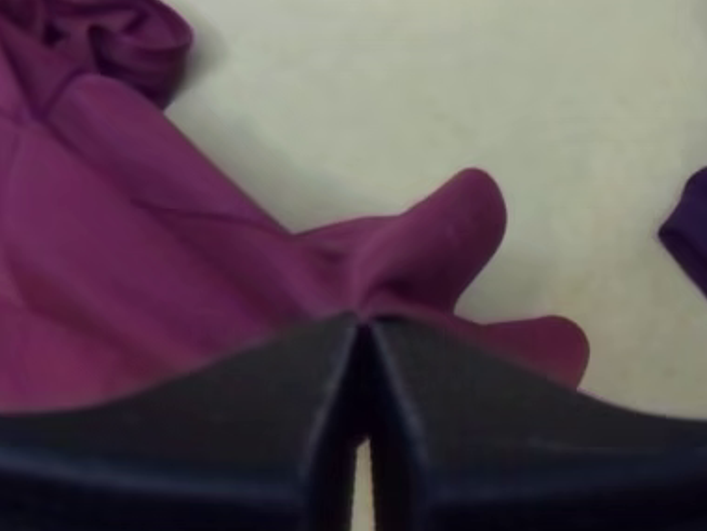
Checking: how far is the spot at (x=479, y=319) from my camera right now in centimeters? A rough figure will do.
About 24 cm.

Taking 10 cm as the threshold, is the spot at (x=222, y=45) beyond it from the camera? Return a boolean.
True

Estimate, in the real 3D scene, the distance from the spot at (x=432, y=356) to the spot at (x=490, y=293). Give it in centimeters. A rough figure will do.
About 16 cm.

Which sits further from the lens, the spot at (x=490, y=293) or the spot at (x=432, y=356)?
The spot at (x=490, y=293).

